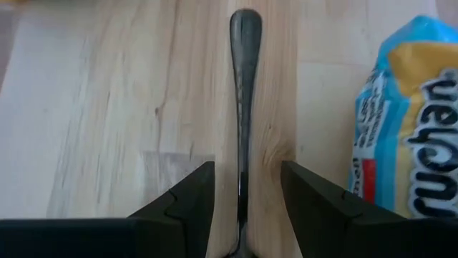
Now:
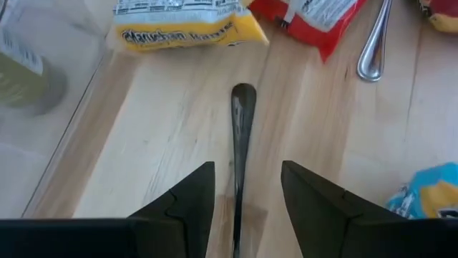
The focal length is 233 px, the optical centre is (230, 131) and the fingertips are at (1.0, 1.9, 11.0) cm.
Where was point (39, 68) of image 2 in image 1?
out of view
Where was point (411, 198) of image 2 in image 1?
[383, 79]
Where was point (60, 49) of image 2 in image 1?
out of view
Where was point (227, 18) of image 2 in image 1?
out of view
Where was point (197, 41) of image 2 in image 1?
out of view
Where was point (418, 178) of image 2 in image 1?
[384, 49]
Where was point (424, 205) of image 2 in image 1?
[399, 81]
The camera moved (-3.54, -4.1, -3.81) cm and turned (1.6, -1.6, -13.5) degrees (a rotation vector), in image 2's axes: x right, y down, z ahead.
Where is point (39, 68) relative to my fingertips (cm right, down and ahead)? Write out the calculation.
Same point in image 1: out of view, so can't triangulate
Depth ≈ 15.8 cm
Right of the camera ≈ -13.2 cm
Down from the camera ≈ -4.3 cm
From the fingertips = (right, down, depth) − fingertips = (-13.2, -4.3, 15.8) − (1.0, 1.9, 11.0) = (-14.2, -6.2, 4.8) cm
Between the fingers? no
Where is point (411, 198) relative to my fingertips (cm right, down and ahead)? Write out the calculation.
Same point in image 1: (383, 79)
Lens distortion: small
Without the rotation = (383, 79) rotated by (-1.6, 1.6, 13.5) degrees = (399, 123)
Shift in y = 123 − 198 = -75 px
Pixels from centre = 123 − 131 = -8 px
Depth = (focal length × move down − pixels from centre × move ahead) ÷ shift = (233 × (-4.1) − (-8) × (-3.81)) ÷ (-75) = (-955.3 − 30.48) ÷ (-75) = -985.78 ÷ (-75) = 13.1 cm
Right of the camera ≈ 10.4 cm
Down from the camera ≈ 3.8 cm
From the fingertips = (right, down, depth) − fingertips = (10.4, 3.8, 13.1) − (1.0, 1.9, 11.0) = (9.4, 1.9, 2.1) cm
Between the fingers? no
